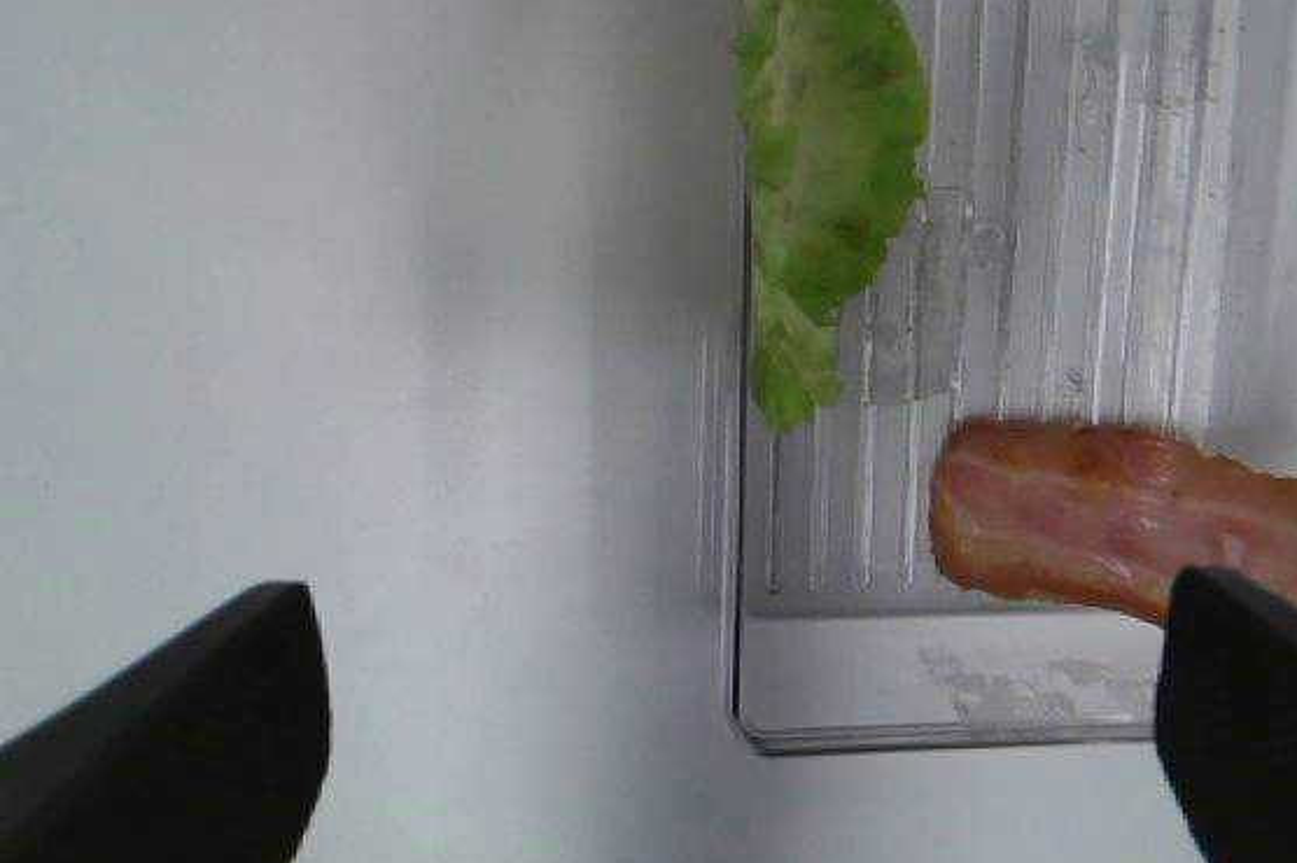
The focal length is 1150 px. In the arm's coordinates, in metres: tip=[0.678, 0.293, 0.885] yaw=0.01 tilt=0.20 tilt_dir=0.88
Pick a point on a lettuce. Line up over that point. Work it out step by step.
Lettuce: pixel (831, 80)
Going straight down, the gripper lands at: (645, 354)
Gap right in the picture ≈ 0.041 m
Gap up in the picture ≈ 0.063 m
Picture right, in the arm's axes = (cos(yaw), sin(yaw)) = (cos(0.01), sin(0.01)) = (1.000, 0.010)
Picture up, in the arm's axes = (-sin(yaw), cos(yaw)) = (-0.010, 1.000)
Move = gap right · picture right + gap up · picture up = 0.041 · (1.000, 0.010) + 0.063 · (-0.010, 1.000) = (0.040, 0.063) m
New position = tip + move = (0.678, 0.293) + (0.040, 0.063) = (0.718, 0.356) m
Distance to move = √(0.040² + 0.063²) = 0.075 m
Lined up before the move (within 0.02 m)? 0.075 ≥ 0.02, so no
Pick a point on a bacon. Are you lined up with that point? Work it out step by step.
Bacon: pixel (1043, 511)
Going straight down, the gripper lands at: (645, 354)
Gap right in the picture ≈ 0.099 m
Gap up in the picture ≈ -0.040 m
Picture right, in the arm's axes = (cos(yaw), sin(yaw)) = (cos(0.01), sin(0.01)) = (1.000, 0.010)
Picture up, in the arm's axes = (-sin(yaw), cos(yaw)) = (-0.010, 1.000)
Move = gap right · picture right + gap up · picture up = 0.099 · (1.000, 0.010) + (-0.040) · (-0.010, 1.000) = (0.099, -0.039) m
New position = tip + move = (0.678, 0.293) + (0.099, -0.039) = (0.777, 0.254) m
Distance to move = √(0.099² + (-0.039)²) = 0.106 m
Lined up (within 0.02 m)? 0.106 ≥ 0.02, so no
